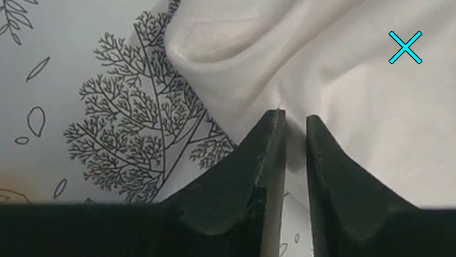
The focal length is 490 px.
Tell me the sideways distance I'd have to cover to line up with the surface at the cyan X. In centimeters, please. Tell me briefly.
My estimate is 4.0 centimeters right.

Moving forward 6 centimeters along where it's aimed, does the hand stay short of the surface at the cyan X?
no

